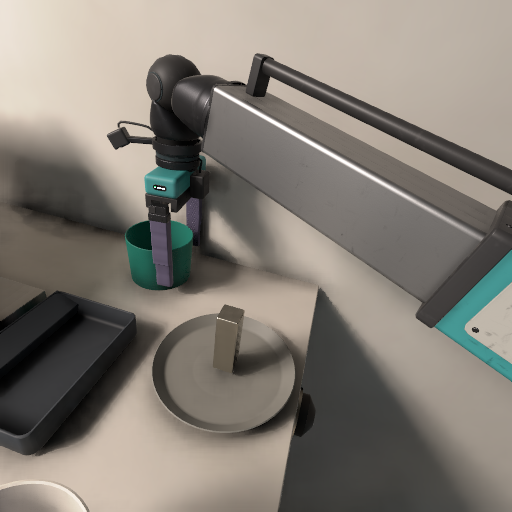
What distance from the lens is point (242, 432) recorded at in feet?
1.159

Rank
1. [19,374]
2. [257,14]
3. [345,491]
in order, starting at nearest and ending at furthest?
[19,374]
[257,14]
[345,491]

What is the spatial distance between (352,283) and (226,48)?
43.2 centimetres

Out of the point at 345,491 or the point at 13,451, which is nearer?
the point at 13,451

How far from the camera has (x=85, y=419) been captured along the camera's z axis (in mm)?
344

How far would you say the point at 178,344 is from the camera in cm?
43.4

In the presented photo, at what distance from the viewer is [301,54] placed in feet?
1.431

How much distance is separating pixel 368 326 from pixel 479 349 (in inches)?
15.33

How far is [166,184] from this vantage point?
42.5 centimetres

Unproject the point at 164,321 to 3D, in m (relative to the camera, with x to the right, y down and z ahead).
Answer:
(-0.137, 0.098, 0.479)

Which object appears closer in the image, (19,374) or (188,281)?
(19,374)

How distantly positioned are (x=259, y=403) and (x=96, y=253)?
0.421m

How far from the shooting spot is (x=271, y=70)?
31.8 centimetres

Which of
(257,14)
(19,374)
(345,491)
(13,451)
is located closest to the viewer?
(13,451)

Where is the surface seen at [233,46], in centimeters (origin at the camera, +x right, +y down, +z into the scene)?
(-3.2, -29.7, 45.3)

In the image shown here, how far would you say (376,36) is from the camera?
0.405m

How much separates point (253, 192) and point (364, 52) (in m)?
0.253

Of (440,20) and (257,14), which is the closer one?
(440,20)

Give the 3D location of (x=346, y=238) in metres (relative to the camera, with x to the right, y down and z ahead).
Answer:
(0.083, -0.016, 0.294)

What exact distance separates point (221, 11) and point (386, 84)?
245 millimetres

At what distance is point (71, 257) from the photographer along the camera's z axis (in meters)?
0.584

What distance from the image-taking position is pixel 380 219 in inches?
10.54

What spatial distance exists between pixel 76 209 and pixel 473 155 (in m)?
0.701
